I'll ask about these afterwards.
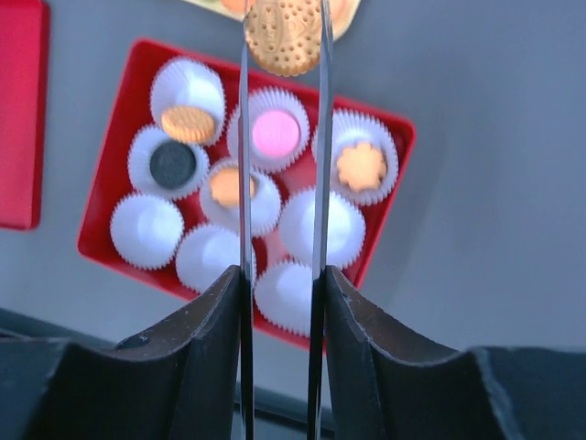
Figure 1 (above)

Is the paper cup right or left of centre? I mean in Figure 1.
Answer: Left
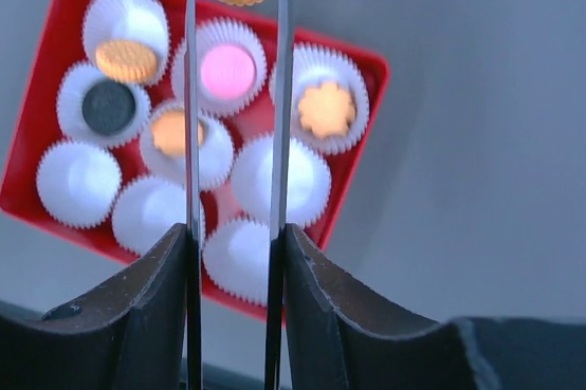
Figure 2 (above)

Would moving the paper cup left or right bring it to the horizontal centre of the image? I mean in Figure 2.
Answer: Right
